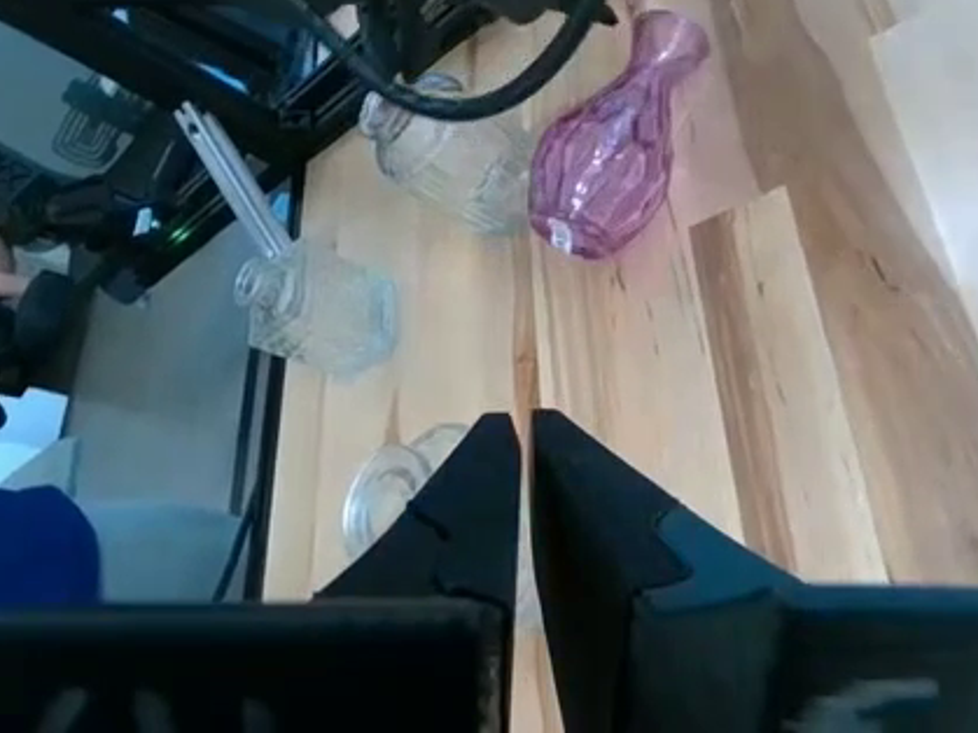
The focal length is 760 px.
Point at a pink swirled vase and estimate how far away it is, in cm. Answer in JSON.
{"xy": [603, 162], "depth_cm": 33.4}
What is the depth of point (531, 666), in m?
0.314
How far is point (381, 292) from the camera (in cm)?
46.8
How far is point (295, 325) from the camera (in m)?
0.432
